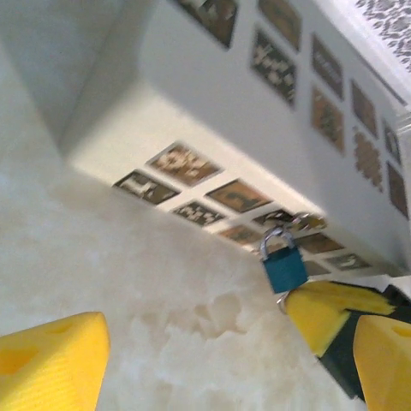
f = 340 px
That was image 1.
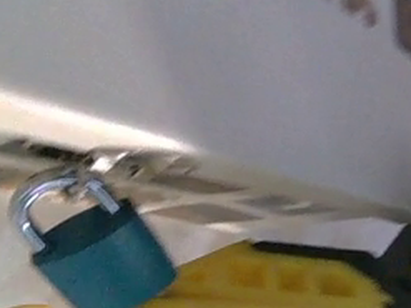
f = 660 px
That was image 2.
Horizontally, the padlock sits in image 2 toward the left.
